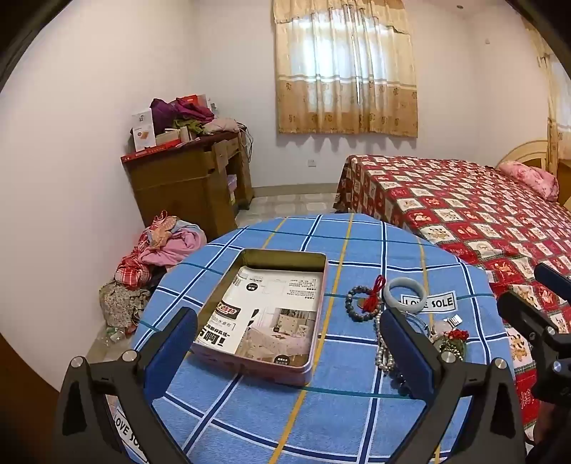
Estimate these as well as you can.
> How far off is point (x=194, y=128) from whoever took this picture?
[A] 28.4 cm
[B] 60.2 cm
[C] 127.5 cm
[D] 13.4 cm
C
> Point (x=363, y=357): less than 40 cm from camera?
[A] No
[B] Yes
B
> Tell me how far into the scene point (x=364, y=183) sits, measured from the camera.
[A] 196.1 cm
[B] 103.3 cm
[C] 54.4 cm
B
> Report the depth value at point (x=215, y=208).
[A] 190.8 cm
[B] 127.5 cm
B
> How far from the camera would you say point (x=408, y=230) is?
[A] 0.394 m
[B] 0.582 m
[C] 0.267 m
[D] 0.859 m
B
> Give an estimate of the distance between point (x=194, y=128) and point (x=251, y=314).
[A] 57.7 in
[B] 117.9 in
A
